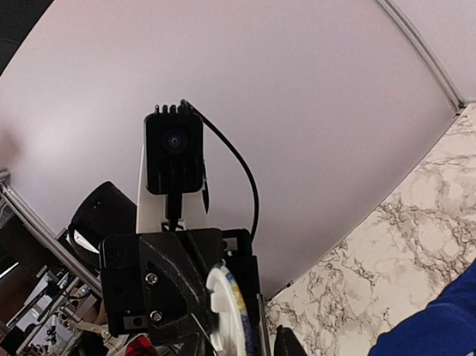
- What side-to-side motion aligns the claw with the garment near (450, 353)?
a) 16.5 cm right
b) 16.5 cm left
- a)
- Tell me the distance from the camera to the garment near (450, 353).
a) 16.1 cm
b) 10.0 cm
c) 25.7 cm
d) 6.3 cm
- a)
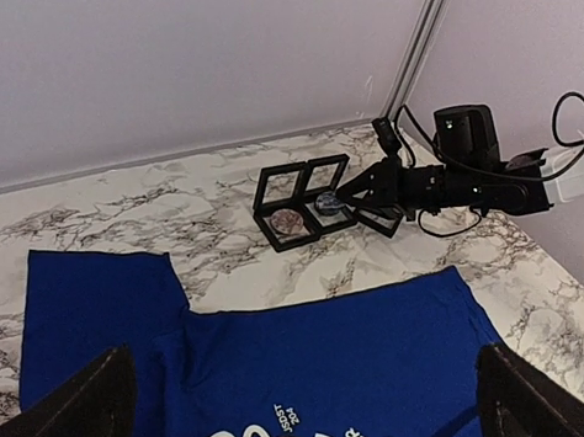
- What side-to-side motion aligns the claw with the garment near (371, 366)?
a) 7.4 cm right
b) 7.4 cm left
- a)
- Tell me the distance from the camera to the garment near (371, 366).
a) 41.0 cm
b) 70.6 cm
- a)
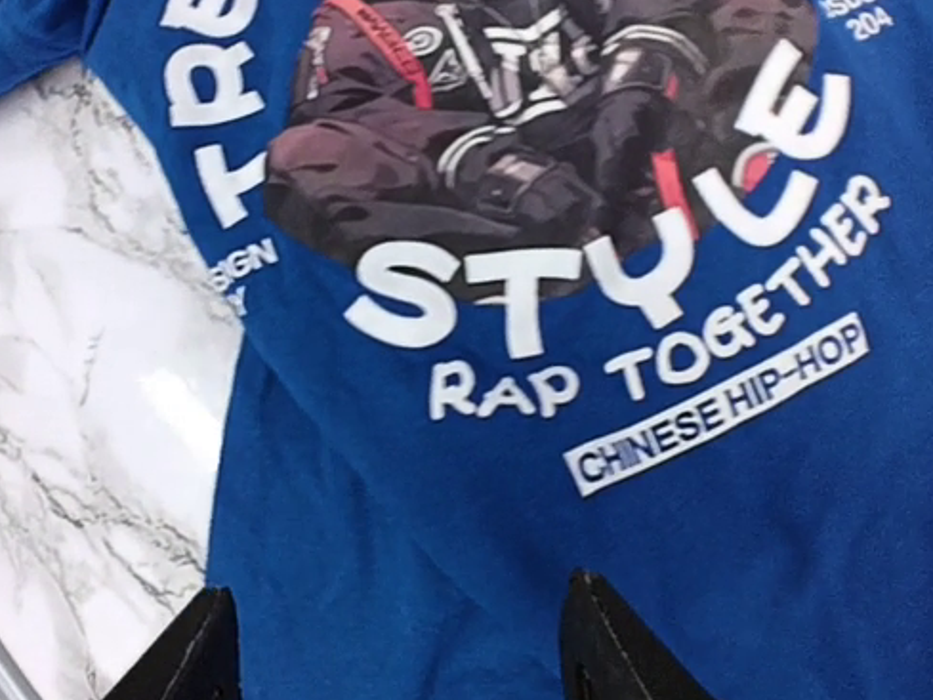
- What side-to-side motion aligns the claw with the panda graphic?
a) 3.9 cm left
b) 3.9 cm right
- b)
- Tell me the distance from the camera to the panda graphic.
a) 8.9 cm
b) 18.2 cm
- b)
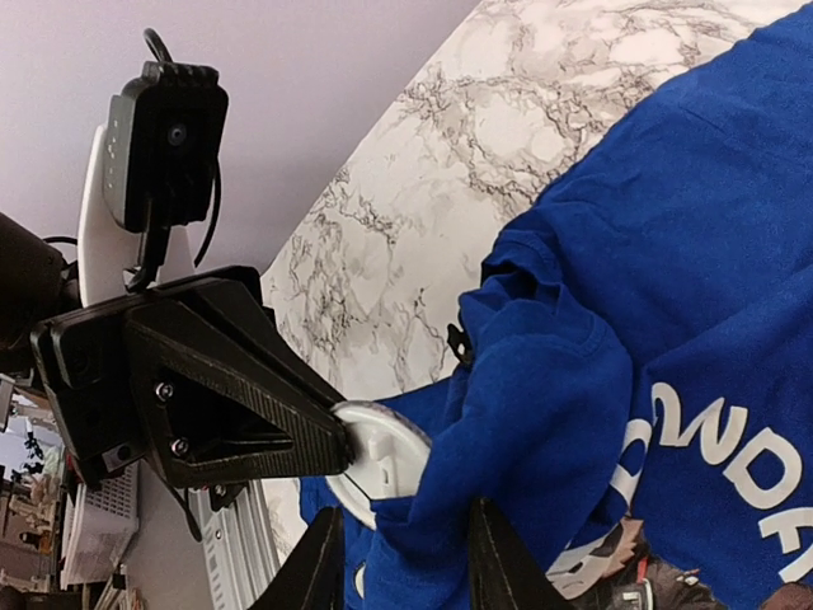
- What side-to-side motion aligns the claw with the white lettering near (766, 441)?
a) 13.8 cm right
b) 13.8 cm left
- a)
- Tell me the distance from the camera to the white lettering near (766, 441).
a) 26.0 cm
b) 2.4 cm
c) 11.8 cm
d) 5.4 cm
- c)
